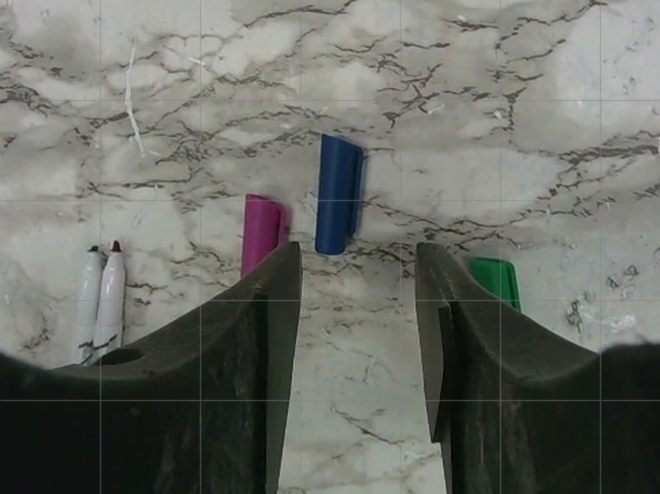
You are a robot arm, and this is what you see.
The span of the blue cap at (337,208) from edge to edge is 1.5 cm.
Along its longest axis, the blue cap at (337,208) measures 4.0 cm.
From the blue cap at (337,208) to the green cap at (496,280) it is 5.9 cm.
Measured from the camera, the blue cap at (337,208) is 18.5 cm away.
